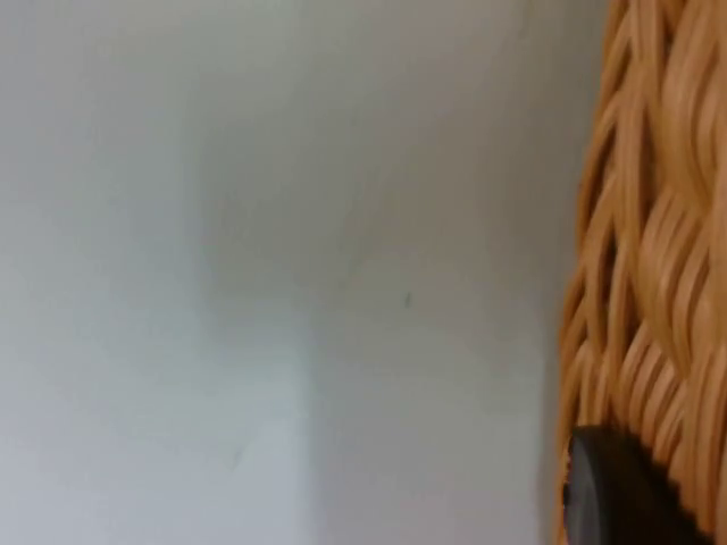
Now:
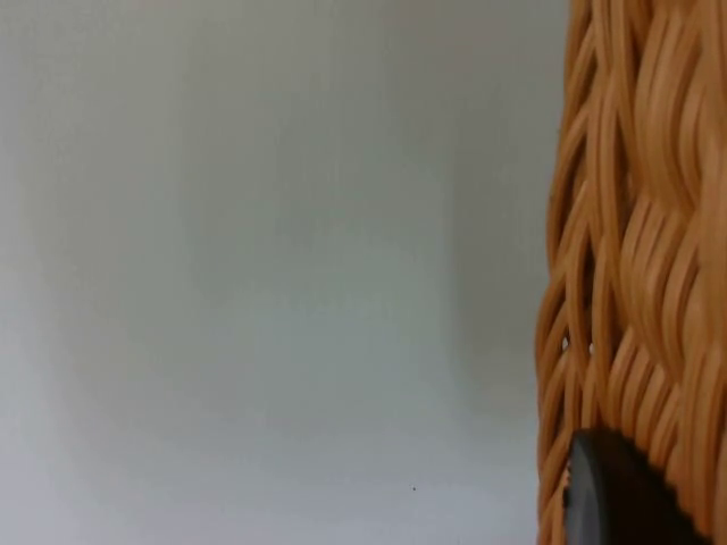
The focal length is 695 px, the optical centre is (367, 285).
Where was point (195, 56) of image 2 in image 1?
out of view
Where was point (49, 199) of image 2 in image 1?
out of view
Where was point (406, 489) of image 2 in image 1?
out of view
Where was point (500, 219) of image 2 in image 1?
out of view
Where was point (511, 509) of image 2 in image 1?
out of view
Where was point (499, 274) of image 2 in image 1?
out of view
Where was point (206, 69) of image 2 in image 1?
out of view
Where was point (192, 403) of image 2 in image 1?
out of view
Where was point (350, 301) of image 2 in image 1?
out of view
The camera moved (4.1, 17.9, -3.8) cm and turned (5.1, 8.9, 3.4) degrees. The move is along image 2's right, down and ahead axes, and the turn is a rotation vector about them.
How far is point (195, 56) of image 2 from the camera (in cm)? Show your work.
Same point in image 1: out of view, so can't triangulate
Depth ≈ 20.8 cm
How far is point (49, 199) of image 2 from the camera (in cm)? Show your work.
Same point in image 1: out of view, so can't triangulate
Depth ≈ 19.7 cm
